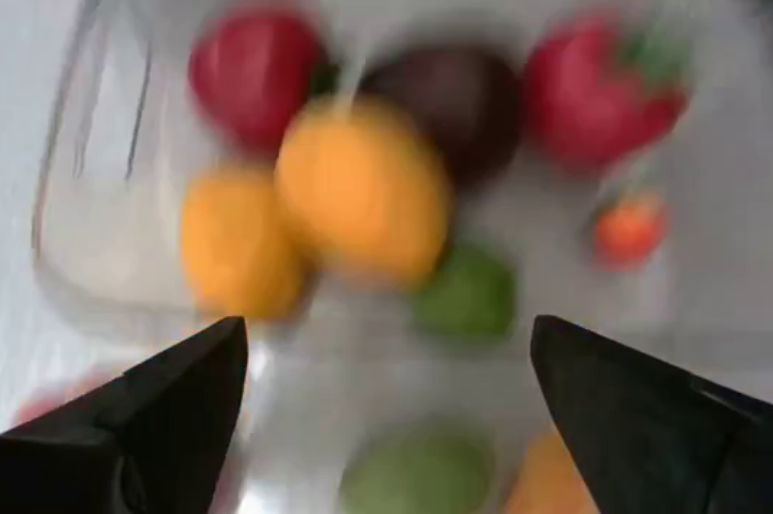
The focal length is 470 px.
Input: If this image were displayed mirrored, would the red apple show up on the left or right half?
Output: Right.
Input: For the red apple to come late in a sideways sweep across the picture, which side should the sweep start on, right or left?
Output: Right.
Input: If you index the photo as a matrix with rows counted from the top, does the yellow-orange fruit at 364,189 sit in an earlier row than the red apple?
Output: No.
